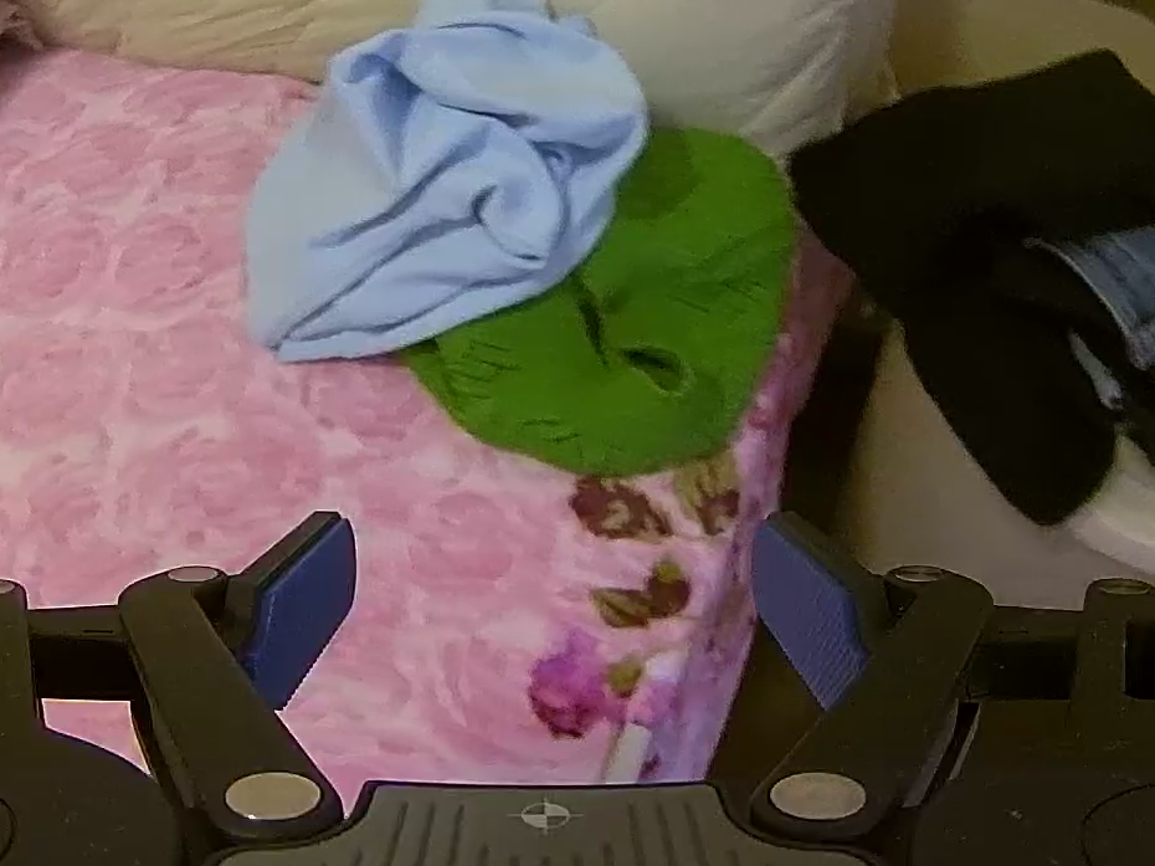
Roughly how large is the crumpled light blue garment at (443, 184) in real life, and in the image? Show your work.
Actual size ≈ 28.3 cm
Edge pixels: (336, 358), (549, 13)
Size in the image = √((549 - 336)² + (358 - 13)²) = 405 px
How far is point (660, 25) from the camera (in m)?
0.68
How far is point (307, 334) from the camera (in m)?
0.63
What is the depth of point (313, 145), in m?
0.65
